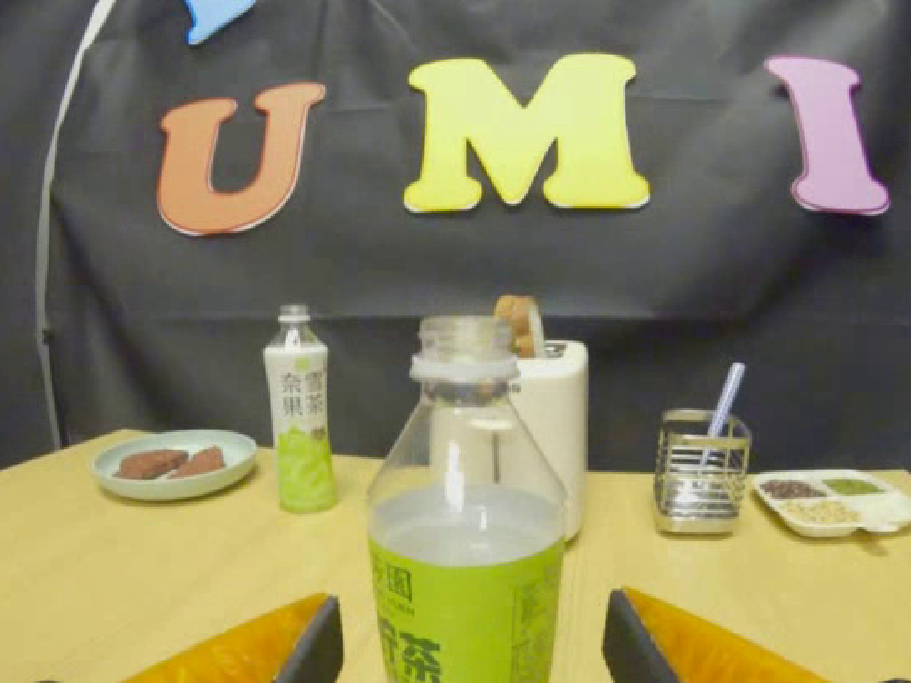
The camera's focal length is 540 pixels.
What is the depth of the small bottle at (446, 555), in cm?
16.9
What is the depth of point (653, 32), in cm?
58.3
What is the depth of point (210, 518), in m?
0.481
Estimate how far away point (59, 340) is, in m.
0.826
